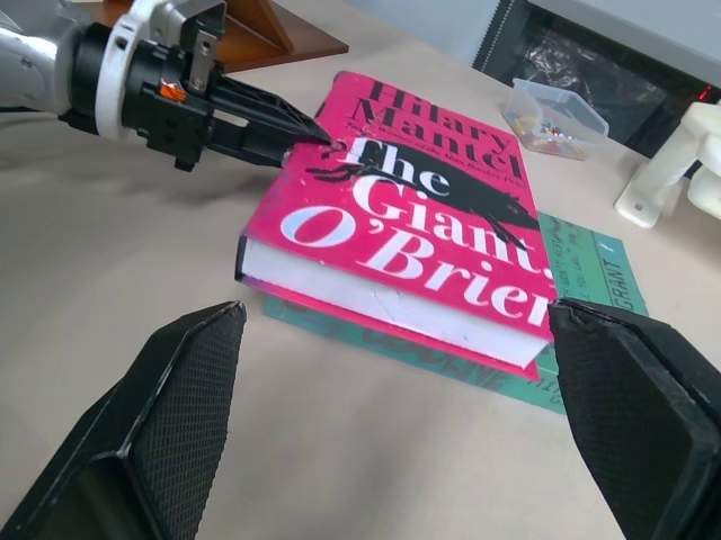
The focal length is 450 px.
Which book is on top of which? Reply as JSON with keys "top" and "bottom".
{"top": "The Giant, O'Brien", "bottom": "the other book"}
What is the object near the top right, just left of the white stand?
A small clear plastic container
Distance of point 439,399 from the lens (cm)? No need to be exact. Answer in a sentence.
The distance from the camera to point 439,399 is 24 cm.
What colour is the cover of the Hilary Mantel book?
Bright pink
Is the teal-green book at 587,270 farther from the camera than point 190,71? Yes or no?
Yes.
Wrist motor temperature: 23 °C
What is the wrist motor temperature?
The wrist motor temperature is 23 °C.
